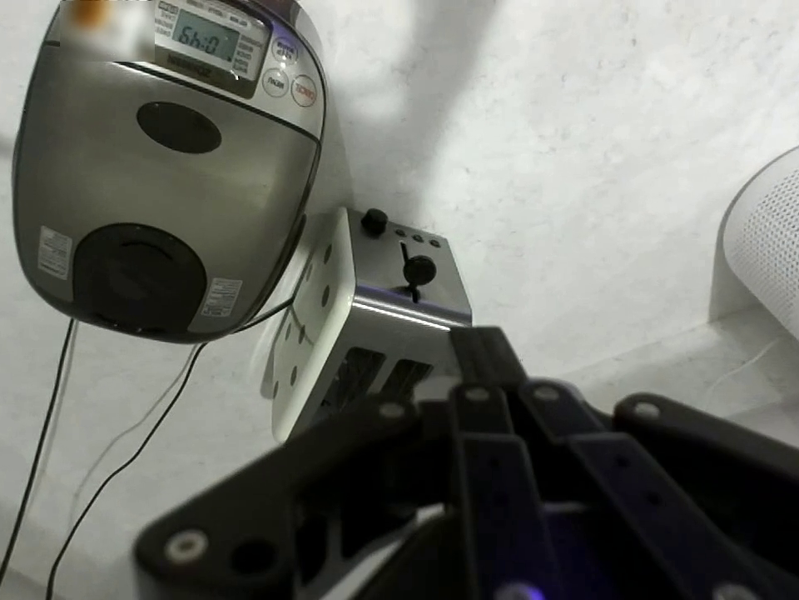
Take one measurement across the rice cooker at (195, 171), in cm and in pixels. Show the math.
Real size ≈ 22.9 cm
Edge pixels: (12, 171), (315, 171)
Size in pixels = 315 - 12 = 303 px
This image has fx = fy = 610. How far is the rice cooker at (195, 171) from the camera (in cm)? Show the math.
Distance = focal length × real size / size in pixels = 610 × 22.9 / 303 = 46.1 cm
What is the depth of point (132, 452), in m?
0.943
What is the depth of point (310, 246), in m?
0.746
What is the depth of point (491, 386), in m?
0.131
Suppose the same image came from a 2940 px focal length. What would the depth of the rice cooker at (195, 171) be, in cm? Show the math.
Distance = focal length × real size / size in pixels = 2940 × 22.9 / 303 = 222.2 cm
